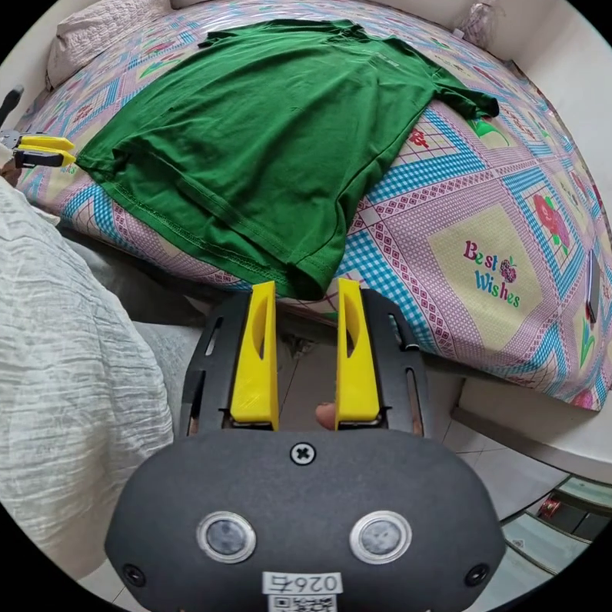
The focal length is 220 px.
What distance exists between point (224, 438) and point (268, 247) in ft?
0.672

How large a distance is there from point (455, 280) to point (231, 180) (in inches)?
12.34

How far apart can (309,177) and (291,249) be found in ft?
0.307

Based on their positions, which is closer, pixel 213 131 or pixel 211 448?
pixel 211 448

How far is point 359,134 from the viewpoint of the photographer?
239 mm

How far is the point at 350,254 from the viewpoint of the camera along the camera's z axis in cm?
23.4

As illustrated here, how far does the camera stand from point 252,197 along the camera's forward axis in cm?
23.0

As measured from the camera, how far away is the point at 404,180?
23.9 centimetres

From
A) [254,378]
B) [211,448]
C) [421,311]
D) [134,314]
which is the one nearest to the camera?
[211,448]

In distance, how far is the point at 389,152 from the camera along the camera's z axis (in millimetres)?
235

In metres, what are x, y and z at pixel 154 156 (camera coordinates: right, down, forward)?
(-0.226, -0.214, 0.226)

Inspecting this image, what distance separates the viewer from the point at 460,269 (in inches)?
9.61

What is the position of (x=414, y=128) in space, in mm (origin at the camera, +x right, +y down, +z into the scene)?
(176, -284, 251)

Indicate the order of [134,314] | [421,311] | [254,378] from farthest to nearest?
[134,314] → [421,311] → [254,378]

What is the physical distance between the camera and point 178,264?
0.249 meters

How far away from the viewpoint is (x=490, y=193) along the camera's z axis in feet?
0.809

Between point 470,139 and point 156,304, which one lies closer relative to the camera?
point 470,139

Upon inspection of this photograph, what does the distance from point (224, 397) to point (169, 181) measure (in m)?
0.298

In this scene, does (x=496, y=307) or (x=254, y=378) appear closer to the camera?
(x=254, y=378)

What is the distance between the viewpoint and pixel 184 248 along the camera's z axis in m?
0.230

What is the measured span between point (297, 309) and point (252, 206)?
131 millimetres

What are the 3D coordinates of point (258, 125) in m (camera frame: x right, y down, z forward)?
(-0.069, -0.250, 0.235)

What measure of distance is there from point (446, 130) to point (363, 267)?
0.329 meters
